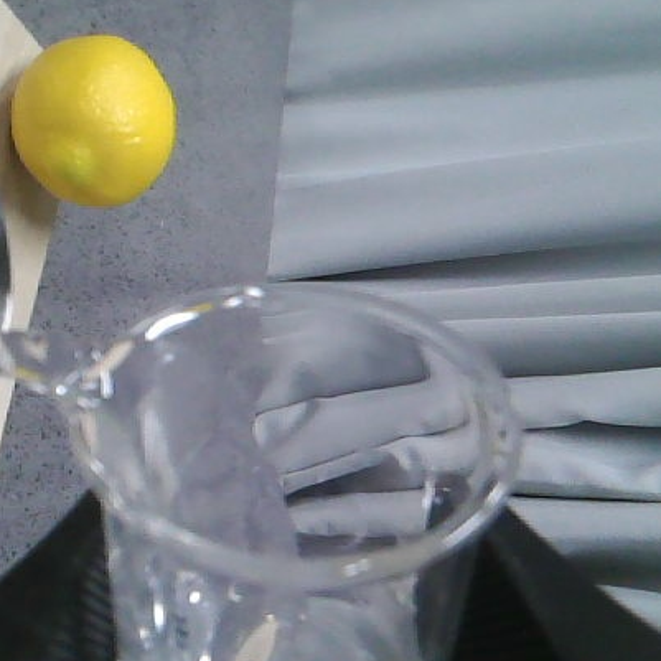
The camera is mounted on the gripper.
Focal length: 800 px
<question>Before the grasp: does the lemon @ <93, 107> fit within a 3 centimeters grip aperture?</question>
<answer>no</answer>
